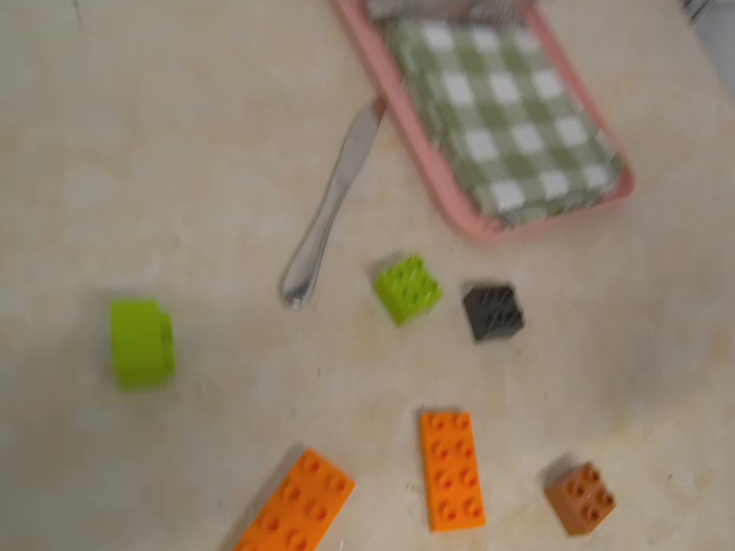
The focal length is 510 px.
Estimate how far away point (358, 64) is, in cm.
39.8
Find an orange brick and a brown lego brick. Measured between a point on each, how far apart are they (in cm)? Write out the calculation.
Orange brick: pixel (292, 522), depth ≈ 24.8 cm
Brown lego brick: pixel (580, 497), depth ≈ 31.4 cm
Difference across the image ≈ 15.8 cm
Depth difference = 31.4 - 24.8 = 6.6 cm
Straight-line distance = √(difference across the image² + depth difference²) = √(15.8² + 6.6²) = 17.1 cm
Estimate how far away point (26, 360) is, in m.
0.235
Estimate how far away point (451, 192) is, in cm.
37.7
